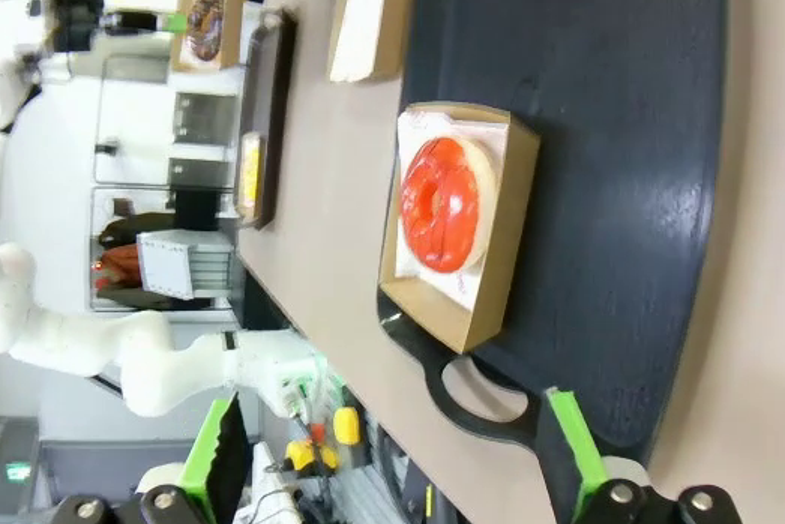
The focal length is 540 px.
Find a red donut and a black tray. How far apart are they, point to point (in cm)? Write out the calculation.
Red donut: pixel (449, 179), depth ≈ 34.4 cm
Black tray: pixel (569, 2), depth ≈ 28.8 cm
Gap across the image ≈ 12.4 cm
Depth gap = 34.4 - 28.8 = 5.6 cm
Total distance = √(gap across the image² + depth gap²) = √(12.4² + 5.6²) = 13.6 cm
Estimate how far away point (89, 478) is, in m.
3.794
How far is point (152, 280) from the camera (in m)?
2.114
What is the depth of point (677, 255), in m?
0.229
